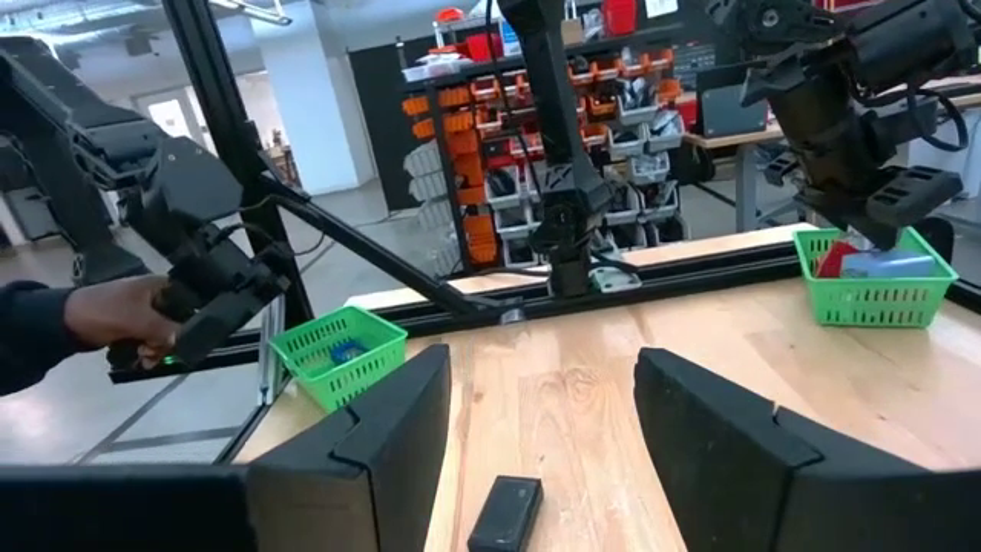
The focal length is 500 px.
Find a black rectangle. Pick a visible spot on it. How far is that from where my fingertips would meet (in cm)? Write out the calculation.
Where the fingertips would meet: pixel (541, 364), depth ≈ 10.9 cm
Black rectangle: pixel (506, 514), depth ≈ 33.1 cm
Forward = object depth - fingertip depth = 33.1 - 10.9 = 22.2 cm
Right of the fingertips ≈ -0.2 cm
Down from the fingertips ≈ 13.9 cm
Straight-line distance = √(forward² + right² + down²) = √(22.2² + (-0.2)² + 13.9²) = 26.2 cm
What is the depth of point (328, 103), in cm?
490.5
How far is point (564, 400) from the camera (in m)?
0.461
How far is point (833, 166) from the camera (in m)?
0.437
